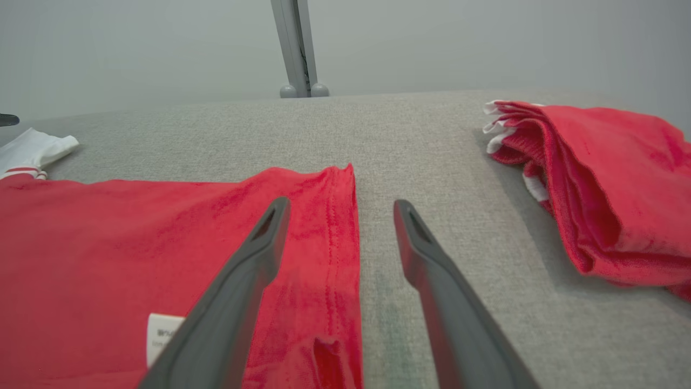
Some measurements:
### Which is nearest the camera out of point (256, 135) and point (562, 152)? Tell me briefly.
The closer one is point (562, 152).

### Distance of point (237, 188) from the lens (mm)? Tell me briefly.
It's about 179 millimetres away.

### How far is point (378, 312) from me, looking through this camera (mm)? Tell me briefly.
Somewhere near 132 millimetres.

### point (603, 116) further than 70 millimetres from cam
yes

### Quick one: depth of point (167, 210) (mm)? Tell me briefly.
Close to 171 millimetres.

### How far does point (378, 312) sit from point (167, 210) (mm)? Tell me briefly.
Close to 147 millimetres.

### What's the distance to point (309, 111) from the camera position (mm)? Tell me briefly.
Estimated at 282 millimetres.

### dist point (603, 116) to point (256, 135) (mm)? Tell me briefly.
Just about 275 millimetres.

